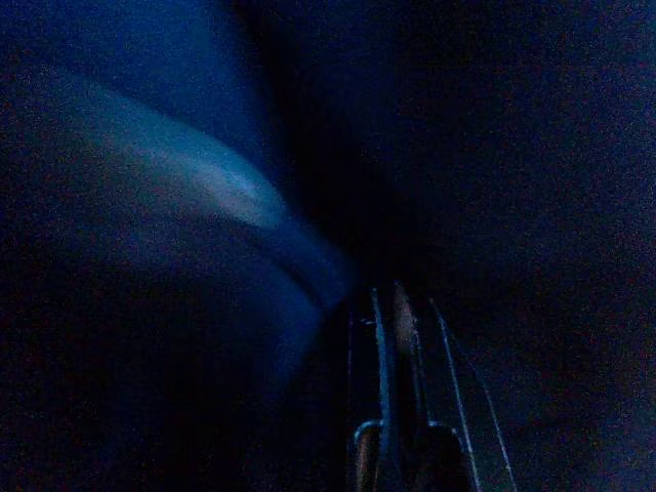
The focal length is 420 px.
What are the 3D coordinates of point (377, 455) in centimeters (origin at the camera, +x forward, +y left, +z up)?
(6.4, -0.7, -3.2)

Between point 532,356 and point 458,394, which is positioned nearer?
point 458,394

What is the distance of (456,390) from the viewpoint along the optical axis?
0.068 meters

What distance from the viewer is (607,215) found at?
72mm

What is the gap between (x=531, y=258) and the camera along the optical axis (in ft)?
0.263

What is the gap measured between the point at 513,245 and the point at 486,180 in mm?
15

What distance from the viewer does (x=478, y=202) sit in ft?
0.252

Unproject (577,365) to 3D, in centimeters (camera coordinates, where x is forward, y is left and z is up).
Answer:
(8.8, -5.3, -2.6)

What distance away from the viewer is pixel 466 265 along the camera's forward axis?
8.5 cm

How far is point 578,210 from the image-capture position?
73 mm

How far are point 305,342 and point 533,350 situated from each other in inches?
1.96

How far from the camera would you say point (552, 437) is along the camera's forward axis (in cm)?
9.4

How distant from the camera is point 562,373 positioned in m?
0.090

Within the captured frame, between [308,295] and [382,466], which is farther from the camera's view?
[308,295]

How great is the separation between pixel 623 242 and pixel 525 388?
0.132 ft

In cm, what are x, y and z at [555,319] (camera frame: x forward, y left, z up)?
(8.6, -4.6, -1.5)

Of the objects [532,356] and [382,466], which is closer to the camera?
[382,466]

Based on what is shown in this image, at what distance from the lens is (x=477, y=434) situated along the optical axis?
0.062m

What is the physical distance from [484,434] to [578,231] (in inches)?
1.56

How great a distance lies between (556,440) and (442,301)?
0.042 meters
